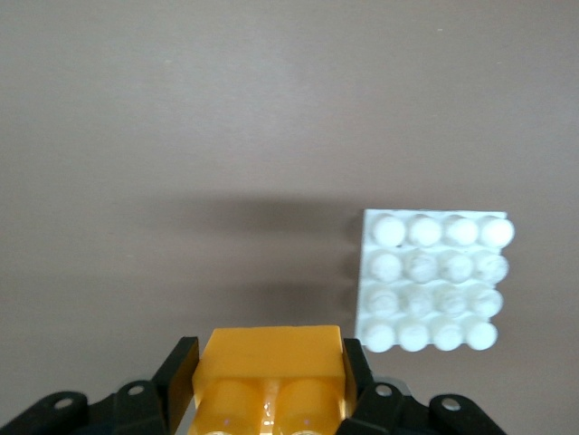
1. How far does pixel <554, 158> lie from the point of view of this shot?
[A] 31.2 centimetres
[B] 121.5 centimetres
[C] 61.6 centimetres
[A]
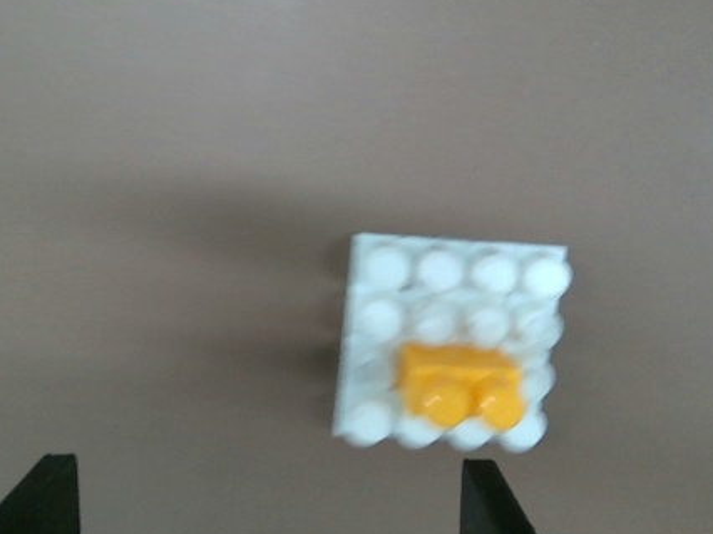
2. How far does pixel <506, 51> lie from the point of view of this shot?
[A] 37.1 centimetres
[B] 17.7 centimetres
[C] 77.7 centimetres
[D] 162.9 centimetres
[A]
